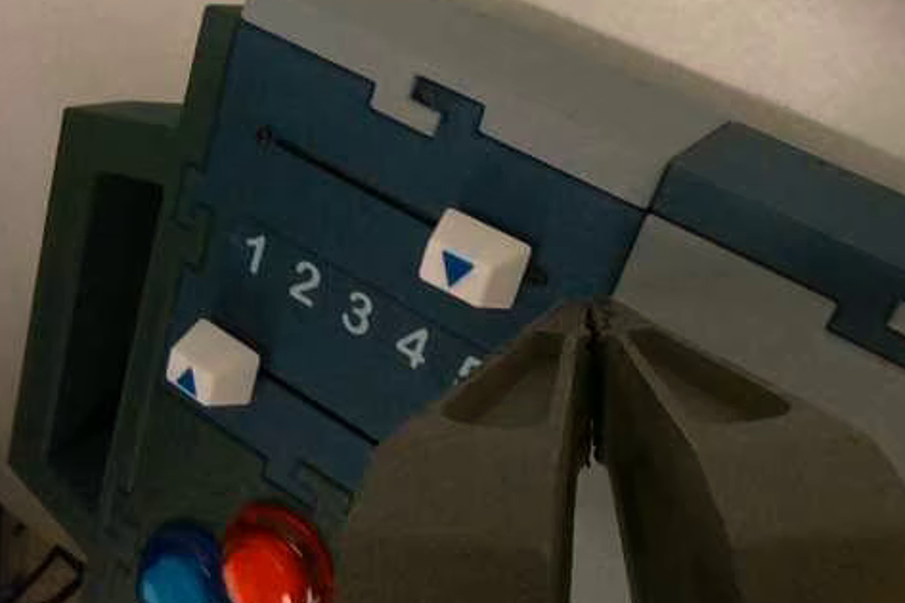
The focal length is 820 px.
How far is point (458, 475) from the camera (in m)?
0.077
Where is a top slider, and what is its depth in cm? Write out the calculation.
Pixel: (475, 257)
Opposite edges: (429, 240), (520, 285)
Span in pixels = sqrt((520 - 429)^2 + (285 - 240)^2) = 102 px
Actual span ≈ 2.0 cm
Distance = focal length * actual span / span in pixels = 820 * 2.0 / 102 = 16.1 cm
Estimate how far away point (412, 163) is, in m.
0.167
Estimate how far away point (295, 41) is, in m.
0.173
